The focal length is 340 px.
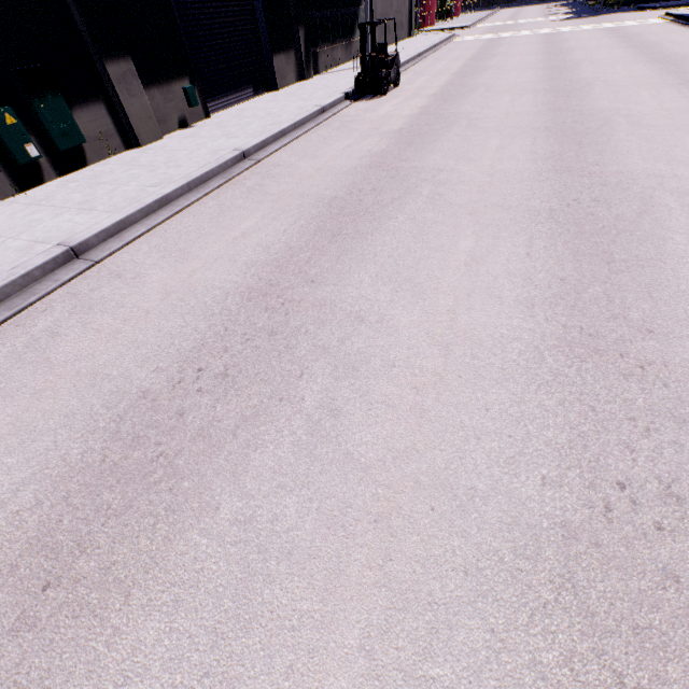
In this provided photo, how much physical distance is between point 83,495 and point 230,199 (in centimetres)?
609

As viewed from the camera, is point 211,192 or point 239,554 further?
point 211,192

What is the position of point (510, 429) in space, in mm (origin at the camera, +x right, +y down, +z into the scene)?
(1361, 691, 2818)

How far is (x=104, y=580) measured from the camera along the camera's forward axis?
2.30m

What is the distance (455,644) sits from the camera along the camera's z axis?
75.3 inches

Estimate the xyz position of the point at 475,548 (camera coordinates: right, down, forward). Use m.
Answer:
(0.85, 1.32, 2.23)

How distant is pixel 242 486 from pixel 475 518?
1722 mm

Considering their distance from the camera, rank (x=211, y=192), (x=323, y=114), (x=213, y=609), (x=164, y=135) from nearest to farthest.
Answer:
(x=213, y=609) < (x=211, y=192) < (x=164, y=135) < (x=323, y=114)

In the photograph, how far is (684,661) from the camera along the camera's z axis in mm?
1782

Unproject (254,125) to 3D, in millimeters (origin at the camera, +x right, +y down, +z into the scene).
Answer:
(-2834, -6906, 10859)

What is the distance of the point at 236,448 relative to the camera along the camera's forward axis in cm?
293

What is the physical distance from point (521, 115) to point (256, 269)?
9491 millimetres

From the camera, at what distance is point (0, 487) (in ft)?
9.43

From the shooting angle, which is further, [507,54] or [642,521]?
[507,54]

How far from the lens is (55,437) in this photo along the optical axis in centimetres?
319

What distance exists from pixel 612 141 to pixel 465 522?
29.9 ft

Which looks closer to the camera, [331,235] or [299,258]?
[299,258]

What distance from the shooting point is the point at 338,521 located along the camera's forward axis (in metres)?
2.43

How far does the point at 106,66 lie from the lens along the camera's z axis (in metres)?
8.84

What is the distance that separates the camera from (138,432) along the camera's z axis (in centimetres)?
314

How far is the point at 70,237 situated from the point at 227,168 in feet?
13.2

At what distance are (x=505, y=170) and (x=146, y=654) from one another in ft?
27.5

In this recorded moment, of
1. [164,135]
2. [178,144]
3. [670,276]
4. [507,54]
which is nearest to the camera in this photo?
[670,276]
